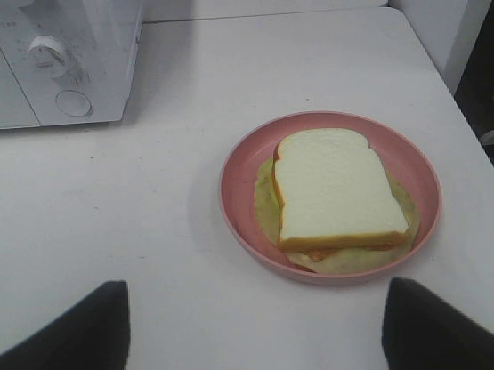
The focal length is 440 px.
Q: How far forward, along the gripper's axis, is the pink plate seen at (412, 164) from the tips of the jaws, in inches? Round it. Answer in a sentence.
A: Counting only the direction the gripper points, the pink plate seen at (412, 164) is ahead of the jaw tips by 13 inches.
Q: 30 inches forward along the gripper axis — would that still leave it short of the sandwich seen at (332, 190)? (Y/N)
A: N.
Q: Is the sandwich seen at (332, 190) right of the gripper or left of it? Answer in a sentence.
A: With respect to the fingers, the sandwich seen at (332, 190) is located on the right.
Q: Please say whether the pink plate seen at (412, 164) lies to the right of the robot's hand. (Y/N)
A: Y.
